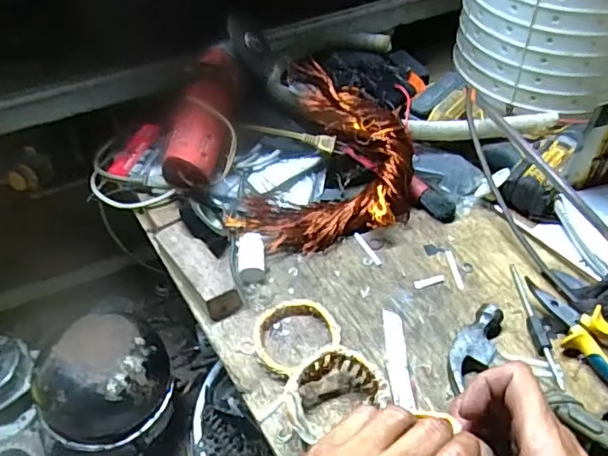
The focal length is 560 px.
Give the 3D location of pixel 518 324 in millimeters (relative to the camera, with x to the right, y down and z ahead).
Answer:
(229, 104, 595)

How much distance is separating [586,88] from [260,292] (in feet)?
1.737

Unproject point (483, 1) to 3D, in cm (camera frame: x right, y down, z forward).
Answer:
(24.8, -31.3, 77.1)

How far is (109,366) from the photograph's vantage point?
2.357 ft

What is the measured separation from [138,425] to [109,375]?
82mm

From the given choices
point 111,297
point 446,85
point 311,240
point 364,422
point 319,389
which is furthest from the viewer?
point 111,297

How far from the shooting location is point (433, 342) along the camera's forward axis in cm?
58.6

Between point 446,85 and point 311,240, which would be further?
point 446,85

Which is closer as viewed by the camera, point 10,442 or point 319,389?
point 319,389

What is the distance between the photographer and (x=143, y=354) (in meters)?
0.740

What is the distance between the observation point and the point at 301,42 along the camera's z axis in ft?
2.780

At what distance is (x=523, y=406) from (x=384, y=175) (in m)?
0.405

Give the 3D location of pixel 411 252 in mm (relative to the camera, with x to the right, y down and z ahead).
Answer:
(129, 30, 668)

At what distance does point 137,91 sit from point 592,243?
64.5 centimetres

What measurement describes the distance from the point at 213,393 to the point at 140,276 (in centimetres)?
32.4

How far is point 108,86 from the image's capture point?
32.47 inches

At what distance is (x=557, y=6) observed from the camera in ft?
2.284

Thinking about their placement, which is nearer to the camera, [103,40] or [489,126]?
[489,126]

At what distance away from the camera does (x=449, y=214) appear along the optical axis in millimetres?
698

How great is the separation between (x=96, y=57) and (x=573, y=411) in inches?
28.96

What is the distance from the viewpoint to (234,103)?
2.414 ft

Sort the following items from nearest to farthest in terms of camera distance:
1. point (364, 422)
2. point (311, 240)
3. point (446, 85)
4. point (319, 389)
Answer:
point (364, 422) < point (319, 389) < point (311, 240) < point (446, 85)

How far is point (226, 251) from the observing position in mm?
676
